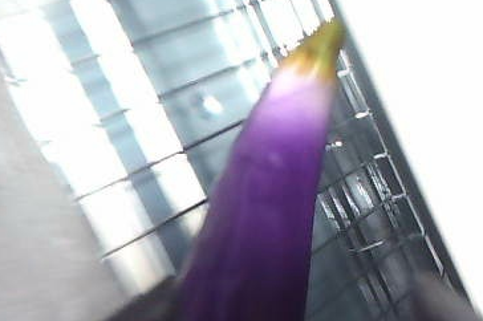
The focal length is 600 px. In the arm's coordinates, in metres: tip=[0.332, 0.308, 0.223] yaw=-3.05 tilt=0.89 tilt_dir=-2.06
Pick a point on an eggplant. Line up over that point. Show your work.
Eggplant: pixel (255, 234)
Going straight down, the gripper lands at: (292, 295)
Gap right in the image ≈ -0.007 m
Gap up in the image ≈ 0.013 m
Image right, in the arm's axes = (cos(yaw), sin(yaw)) = (cos(-3.05), sin(-3.05)) = (-0.996, -0.091)
Image up, in the arm's axes = (-sin(yaw), cos(yaw)) = (0.091, -0.996)
Move = gap right × image right + gap up × image up = -0.007 × (-0.996, -0.091) + 0.013 × (0.091, -0.996) = (0.008, -0.012) m
Goal = tip + move = (0.332, 0.308) + (0.008, -0.012) = (0.340, 0.296) m
Distance to move = √(0.008² + (-0.012)²) = 0.014 m
Already lined up (within 0.02 m)? 0.014 < 0.02, so yes
